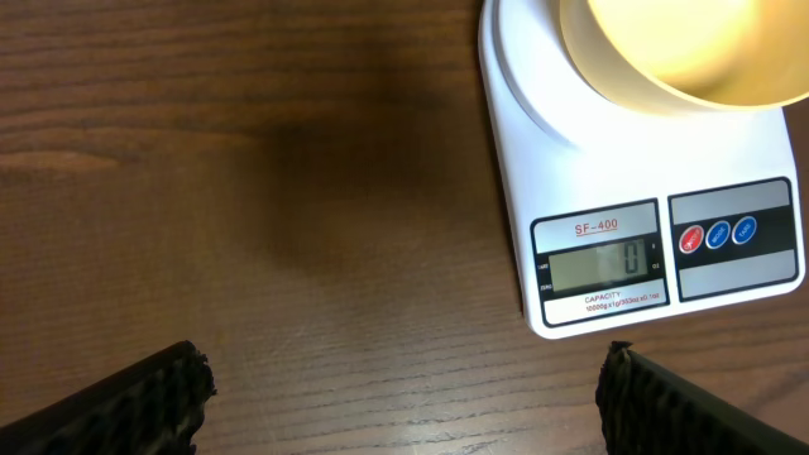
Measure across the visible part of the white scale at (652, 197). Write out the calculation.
Actual size ≈ 15.2 cm
Opposite edges: (501, 172), (784, 123)
Size in the image = √((784 - 501)² + (172 - 123)²) = 287 px
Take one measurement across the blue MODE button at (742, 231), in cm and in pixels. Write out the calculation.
Actual size ≈ 1.6 cm
Opposite edges: (733, 241), (755, 219)
Size in the image = √((755 - 733)² + (241 - 219)²) = 31 px
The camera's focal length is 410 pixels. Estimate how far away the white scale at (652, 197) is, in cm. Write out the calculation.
Distance = focal length · actual size / size in the image = 410 · 15.2 / 287 = 21.7 cm
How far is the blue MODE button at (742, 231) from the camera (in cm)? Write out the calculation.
Distance = focal length · actual size / size in the image = 410 · 1.6 / 31 = 21.2 cm
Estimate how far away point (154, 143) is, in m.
0.217
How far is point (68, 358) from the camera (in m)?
0.206
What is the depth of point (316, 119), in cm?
22.2
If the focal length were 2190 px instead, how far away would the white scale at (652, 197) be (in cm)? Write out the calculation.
Distance = focal length · actual size / size in the image = 2190 · 15.2 / 287 = 116.0 cm
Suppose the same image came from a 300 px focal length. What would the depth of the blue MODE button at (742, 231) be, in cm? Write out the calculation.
Distance = focal length · actual size / size in the image = 300 · 1.6 / 31 = 15.5 cm
